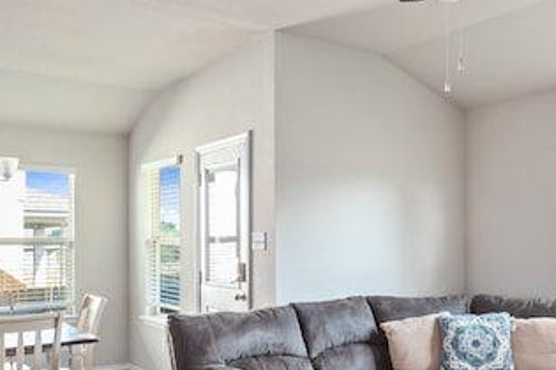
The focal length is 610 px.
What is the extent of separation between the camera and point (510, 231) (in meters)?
4.77

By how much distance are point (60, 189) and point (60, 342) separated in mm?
2993

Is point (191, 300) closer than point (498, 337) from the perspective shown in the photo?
No

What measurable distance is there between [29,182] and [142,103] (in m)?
1.33

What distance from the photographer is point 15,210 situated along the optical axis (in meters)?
6.33

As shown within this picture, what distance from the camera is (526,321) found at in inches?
154

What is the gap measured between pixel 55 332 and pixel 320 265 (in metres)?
1.73

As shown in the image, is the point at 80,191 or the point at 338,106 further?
the point at 80,191

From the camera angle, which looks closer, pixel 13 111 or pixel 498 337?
pixel 498 337

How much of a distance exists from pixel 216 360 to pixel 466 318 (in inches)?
67.2

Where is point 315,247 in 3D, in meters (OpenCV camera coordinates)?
(0.28, 0.45, 4.40)

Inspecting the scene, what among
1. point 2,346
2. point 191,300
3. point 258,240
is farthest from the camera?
point 191,300

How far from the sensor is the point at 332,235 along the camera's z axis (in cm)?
449

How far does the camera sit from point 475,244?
16.7 feet

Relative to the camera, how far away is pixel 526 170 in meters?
4.66

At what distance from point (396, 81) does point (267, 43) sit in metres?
1.13

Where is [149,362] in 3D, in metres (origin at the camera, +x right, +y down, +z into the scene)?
(-1.22, 1.73, 6.07)

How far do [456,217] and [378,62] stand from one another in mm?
1482

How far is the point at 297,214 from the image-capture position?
435cm

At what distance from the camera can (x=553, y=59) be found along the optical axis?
409 cm

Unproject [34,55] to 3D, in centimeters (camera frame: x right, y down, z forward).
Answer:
(-181, -97, 518)

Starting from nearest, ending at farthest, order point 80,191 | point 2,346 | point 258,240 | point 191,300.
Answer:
point 2,346 < point 258,240 < point 191,300 < point 80,191

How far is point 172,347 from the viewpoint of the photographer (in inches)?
141
